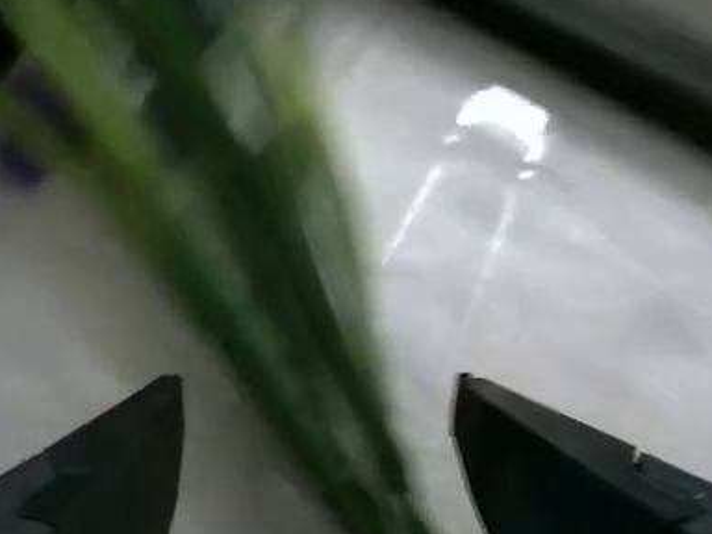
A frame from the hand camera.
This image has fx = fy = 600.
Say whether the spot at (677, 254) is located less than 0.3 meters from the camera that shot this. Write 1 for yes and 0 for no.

1

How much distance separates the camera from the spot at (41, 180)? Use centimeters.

About 14.0 centimeters.

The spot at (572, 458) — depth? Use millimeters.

About 76 millimeters.

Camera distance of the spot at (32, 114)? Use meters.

About 0.143 meters.

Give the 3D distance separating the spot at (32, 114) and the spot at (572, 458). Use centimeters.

About 14.2 centimeters.

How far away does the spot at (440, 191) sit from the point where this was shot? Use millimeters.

About 176 millimeters.

